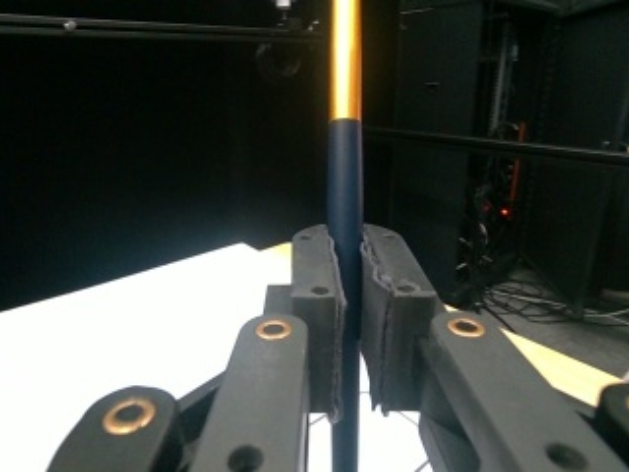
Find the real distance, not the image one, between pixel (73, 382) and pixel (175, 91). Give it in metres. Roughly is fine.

0.95 metres

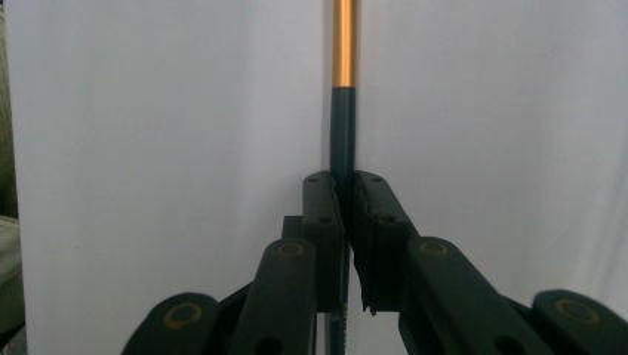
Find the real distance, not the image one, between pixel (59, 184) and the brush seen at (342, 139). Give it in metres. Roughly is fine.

0.10 metres

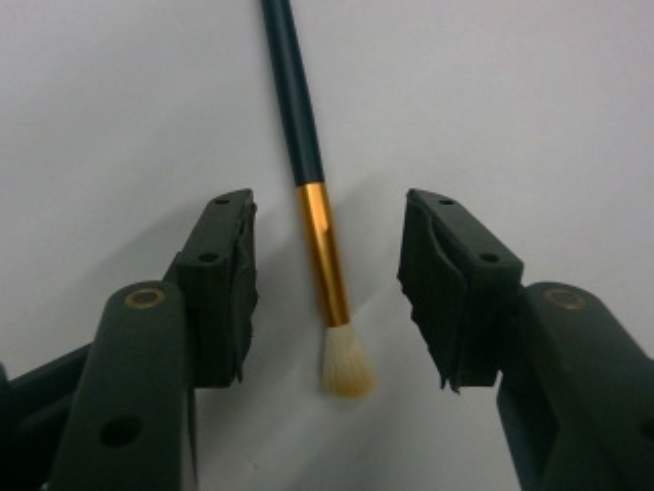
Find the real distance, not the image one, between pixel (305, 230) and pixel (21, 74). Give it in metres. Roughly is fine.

0.08 metres

